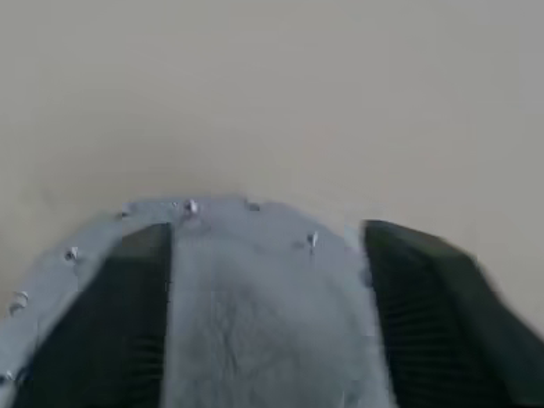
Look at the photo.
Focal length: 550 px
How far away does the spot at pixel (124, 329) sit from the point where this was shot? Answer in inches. 2.8 in
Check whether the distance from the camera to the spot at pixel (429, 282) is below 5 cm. no
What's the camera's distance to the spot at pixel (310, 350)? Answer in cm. 9.7 cm
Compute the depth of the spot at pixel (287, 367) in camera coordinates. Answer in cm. 9.6 cm
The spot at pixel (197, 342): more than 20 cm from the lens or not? no
